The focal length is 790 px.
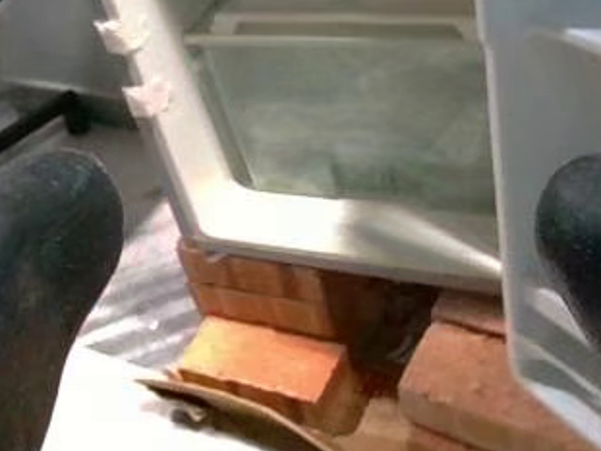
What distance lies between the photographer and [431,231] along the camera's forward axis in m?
0.893

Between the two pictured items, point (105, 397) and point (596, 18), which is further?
point (105, 397)

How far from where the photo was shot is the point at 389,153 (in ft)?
2.916

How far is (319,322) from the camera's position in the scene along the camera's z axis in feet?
3.375

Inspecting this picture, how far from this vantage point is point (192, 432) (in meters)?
1.073

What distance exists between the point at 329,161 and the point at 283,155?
0.060m

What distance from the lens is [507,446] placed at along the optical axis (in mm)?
797

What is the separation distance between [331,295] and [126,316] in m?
0.411

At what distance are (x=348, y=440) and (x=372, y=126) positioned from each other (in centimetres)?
39.9

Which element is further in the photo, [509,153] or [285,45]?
[285,45]

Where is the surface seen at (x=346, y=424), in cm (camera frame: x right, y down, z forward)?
(5.7, 24.8, 101.9)

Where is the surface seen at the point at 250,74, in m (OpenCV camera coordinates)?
(-0.057, -0.170, 0.873)

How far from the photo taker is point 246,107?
0.913 m

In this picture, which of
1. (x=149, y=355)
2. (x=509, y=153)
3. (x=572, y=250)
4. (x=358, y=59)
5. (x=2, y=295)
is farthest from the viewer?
(x=149, y=355)

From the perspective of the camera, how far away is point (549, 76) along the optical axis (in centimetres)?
48.2

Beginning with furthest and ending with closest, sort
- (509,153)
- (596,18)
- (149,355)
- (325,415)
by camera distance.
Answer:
(149,355)
(325,415)
(509,153)
(596,18)

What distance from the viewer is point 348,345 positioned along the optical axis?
1.048 meters

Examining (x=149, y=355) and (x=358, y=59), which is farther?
(x=149, y=355)

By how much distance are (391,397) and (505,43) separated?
2.144ft

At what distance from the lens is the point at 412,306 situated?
112.4 cm

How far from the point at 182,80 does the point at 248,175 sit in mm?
163

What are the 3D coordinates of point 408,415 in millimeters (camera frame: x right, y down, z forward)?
(112, 196, 849)

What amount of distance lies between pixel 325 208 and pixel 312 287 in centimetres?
10.2
